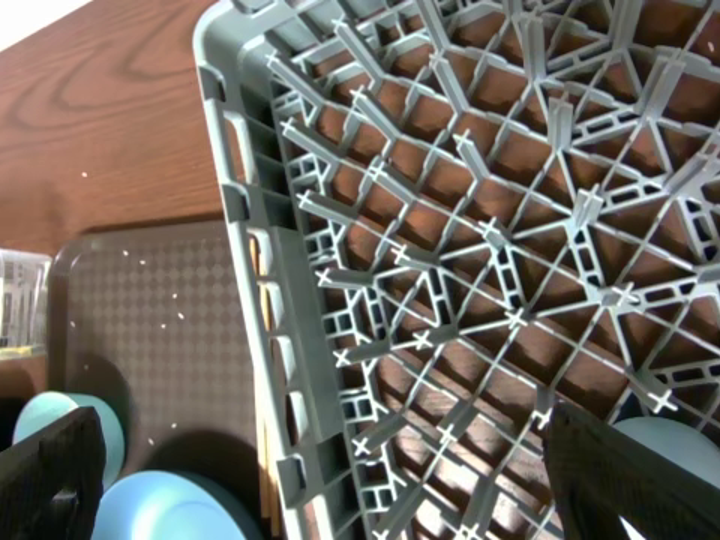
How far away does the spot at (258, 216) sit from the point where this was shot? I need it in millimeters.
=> Looks like 354 mm.
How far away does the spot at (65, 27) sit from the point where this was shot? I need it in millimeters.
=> Looks like 559 mm.
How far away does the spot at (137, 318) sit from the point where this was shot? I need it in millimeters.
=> Looks like 480 mm.
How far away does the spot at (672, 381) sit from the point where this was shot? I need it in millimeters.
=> Looks like 305 mm.
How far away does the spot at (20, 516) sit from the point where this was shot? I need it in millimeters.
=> Looks like 68 mm.
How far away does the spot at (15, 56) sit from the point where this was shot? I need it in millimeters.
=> Looks like 593 mm.
